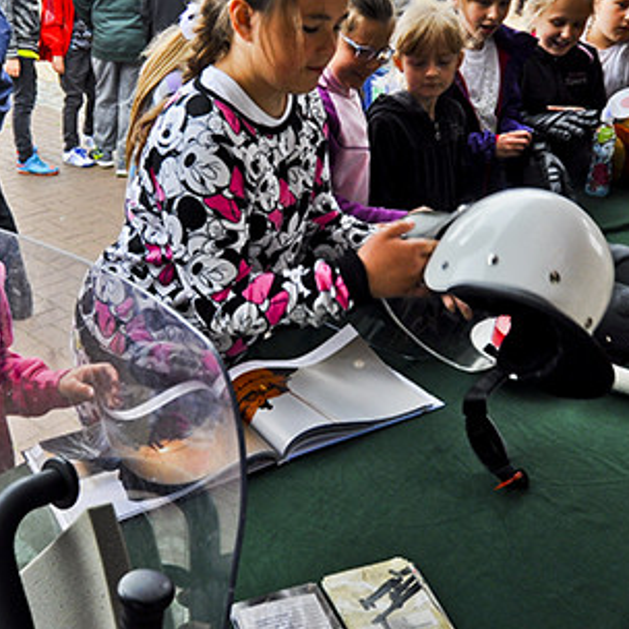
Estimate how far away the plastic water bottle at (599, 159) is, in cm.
330.5
